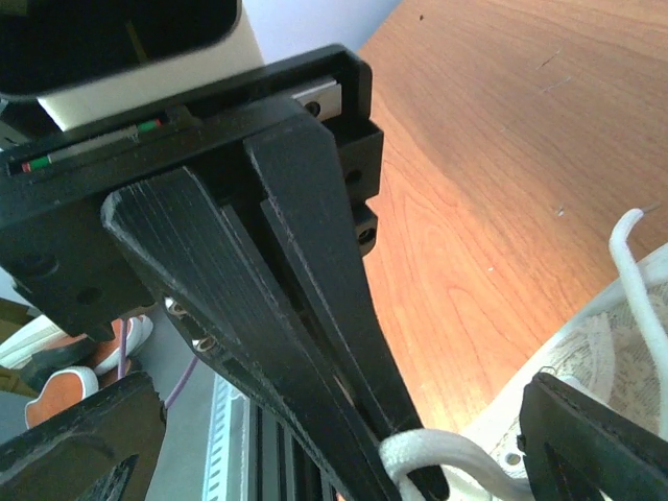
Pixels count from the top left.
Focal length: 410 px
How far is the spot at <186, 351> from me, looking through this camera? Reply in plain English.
The spot at <186, 351> is at a depth of 57.0 cm.
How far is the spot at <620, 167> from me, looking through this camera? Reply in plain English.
The spot at <620, 167> is at a depth of 21.3 cm.
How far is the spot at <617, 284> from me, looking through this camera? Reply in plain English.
The spot at <617, 284> is at a depth of 14.7 cm.
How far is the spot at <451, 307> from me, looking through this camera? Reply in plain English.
The spot at <451, 307> is at a depth of 25.6 cm.
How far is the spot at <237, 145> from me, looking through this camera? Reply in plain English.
The spot at <237, 145> is at a depth of 8.7 cm.
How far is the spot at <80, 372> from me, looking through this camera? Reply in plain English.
The spot at <80, 372> is at a depth of 61.5 cm.
